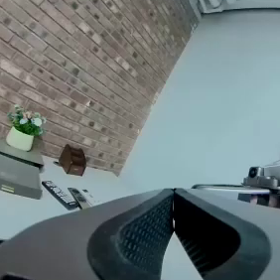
Prompt: Distance of the spot at pixel (224, 96) from the lens?
Response: 93.6 cm, roughly.

Prompt: What's the z-distance of the spot at pixel (242, 71) from the camera?
Response: It's about 88.3 cm away.

Prompt: The spot at pixel (130, 185) — depth?
Response: It's 119.6 cm away.

Prompt: Where along the depth axis is the spot at pixel (160, 68), counting from the camera?
Response: Somewhere near 121.7 cm.

